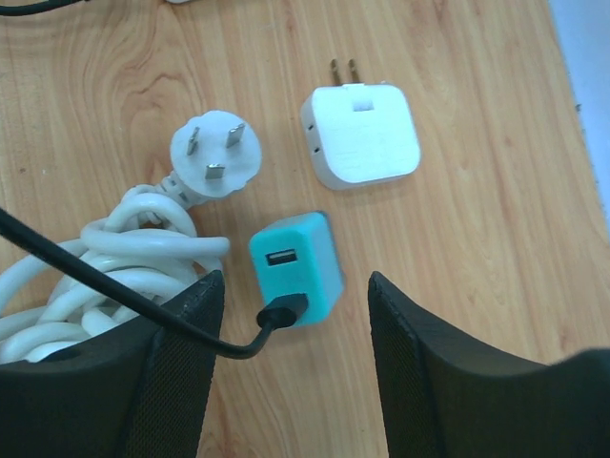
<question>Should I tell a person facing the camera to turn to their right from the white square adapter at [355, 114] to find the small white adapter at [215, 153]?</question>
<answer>Yes</answer>
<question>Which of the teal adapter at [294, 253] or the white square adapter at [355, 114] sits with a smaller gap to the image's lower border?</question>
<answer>The teal adapter</answer>
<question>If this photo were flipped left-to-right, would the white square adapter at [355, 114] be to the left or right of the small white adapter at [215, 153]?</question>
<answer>Left</answer>
